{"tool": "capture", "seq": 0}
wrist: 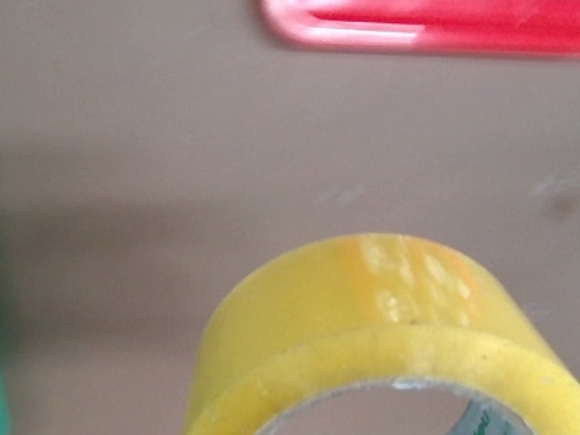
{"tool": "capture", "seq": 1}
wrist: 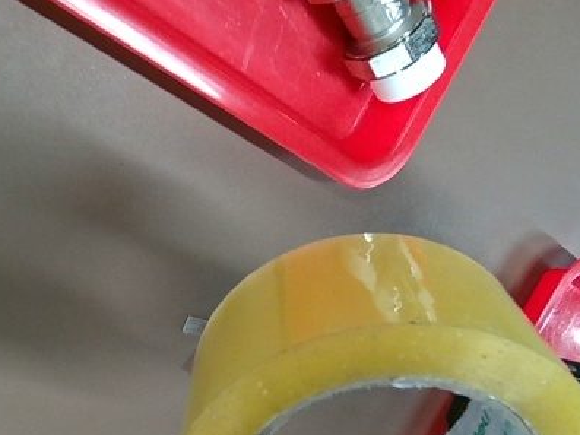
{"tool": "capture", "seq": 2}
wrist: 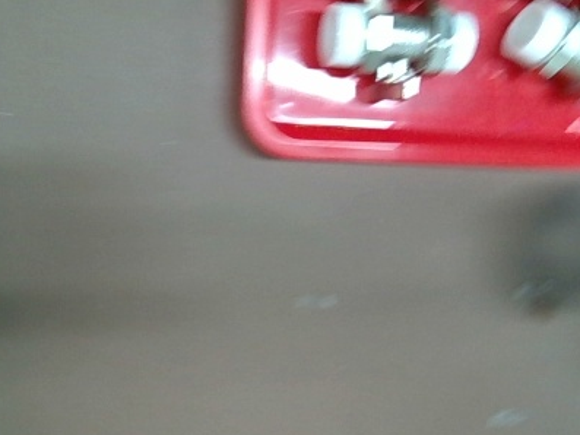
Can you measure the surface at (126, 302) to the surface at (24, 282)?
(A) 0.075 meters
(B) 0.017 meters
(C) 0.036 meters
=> (A)
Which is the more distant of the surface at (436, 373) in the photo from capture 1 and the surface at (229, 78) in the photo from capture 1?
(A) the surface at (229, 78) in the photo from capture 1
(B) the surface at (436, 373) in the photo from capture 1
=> (A)
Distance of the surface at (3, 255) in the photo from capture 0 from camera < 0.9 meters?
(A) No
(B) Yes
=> (B)
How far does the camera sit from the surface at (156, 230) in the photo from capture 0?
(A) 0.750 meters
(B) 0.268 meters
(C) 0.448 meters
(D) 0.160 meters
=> (C)
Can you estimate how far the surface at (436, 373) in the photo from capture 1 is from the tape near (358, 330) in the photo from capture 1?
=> 0.021 meters
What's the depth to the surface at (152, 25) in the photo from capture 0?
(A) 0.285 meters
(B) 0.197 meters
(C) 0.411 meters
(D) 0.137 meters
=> (C)
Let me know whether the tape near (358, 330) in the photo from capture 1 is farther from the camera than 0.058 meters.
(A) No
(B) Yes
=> (B)
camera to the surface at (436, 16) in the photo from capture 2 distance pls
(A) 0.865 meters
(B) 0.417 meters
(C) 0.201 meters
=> (B)
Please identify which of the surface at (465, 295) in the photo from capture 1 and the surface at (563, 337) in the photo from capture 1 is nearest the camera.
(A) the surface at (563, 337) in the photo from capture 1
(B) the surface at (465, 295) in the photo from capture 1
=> (B)
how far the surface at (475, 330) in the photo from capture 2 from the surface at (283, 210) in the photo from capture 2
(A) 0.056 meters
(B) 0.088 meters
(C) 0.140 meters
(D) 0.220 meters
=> (D)
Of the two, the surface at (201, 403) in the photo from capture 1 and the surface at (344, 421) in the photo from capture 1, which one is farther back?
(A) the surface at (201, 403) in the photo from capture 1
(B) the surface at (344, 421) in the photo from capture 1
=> (B)
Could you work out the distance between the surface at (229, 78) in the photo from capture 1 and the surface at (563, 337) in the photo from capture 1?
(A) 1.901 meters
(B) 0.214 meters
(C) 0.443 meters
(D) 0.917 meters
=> (C)
